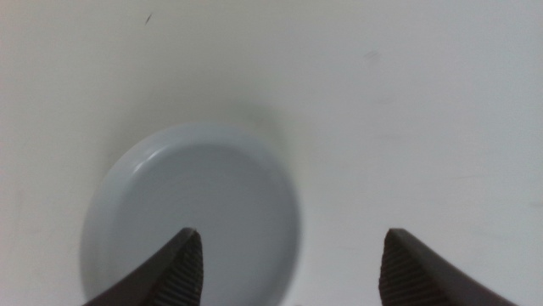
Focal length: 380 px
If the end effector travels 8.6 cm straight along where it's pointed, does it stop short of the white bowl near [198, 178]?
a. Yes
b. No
a

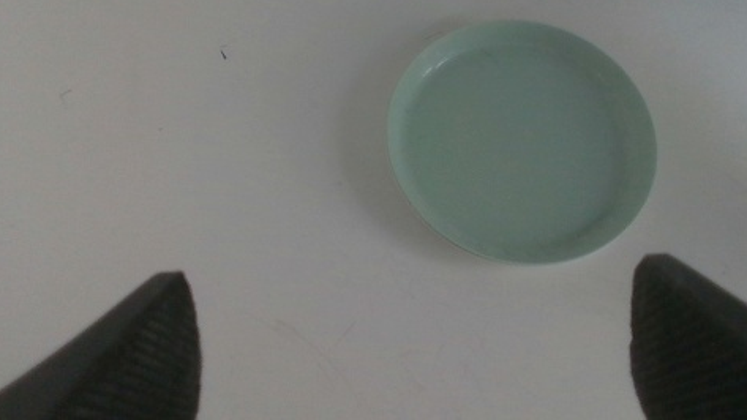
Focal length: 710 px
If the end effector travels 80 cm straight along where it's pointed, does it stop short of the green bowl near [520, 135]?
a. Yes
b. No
b

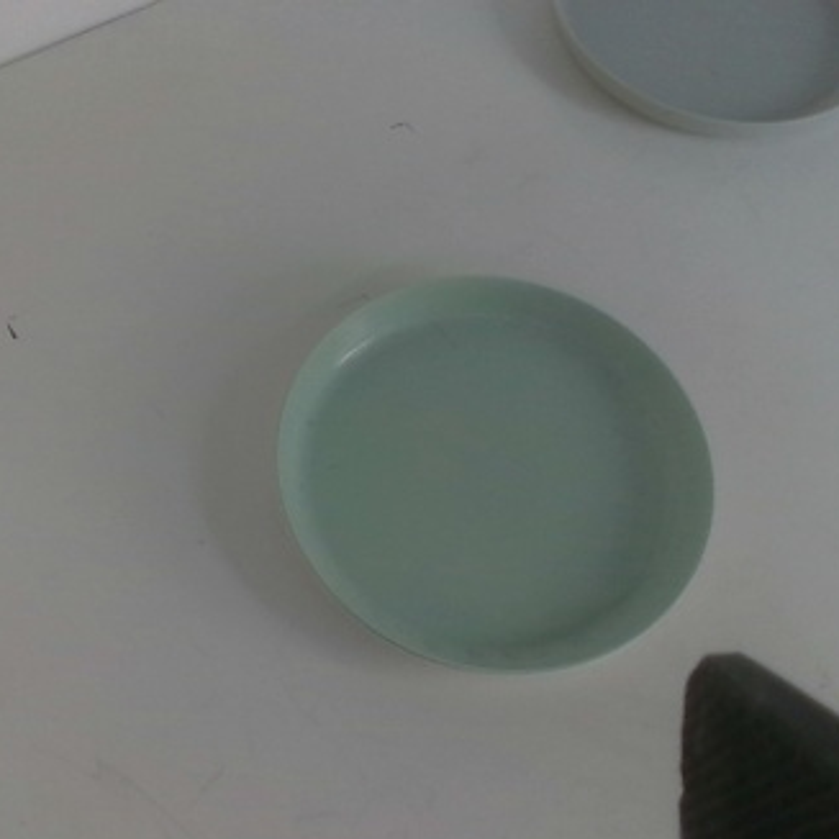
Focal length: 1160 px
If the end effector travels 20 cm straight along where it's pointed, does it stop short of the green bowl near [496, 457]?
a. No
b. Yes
b

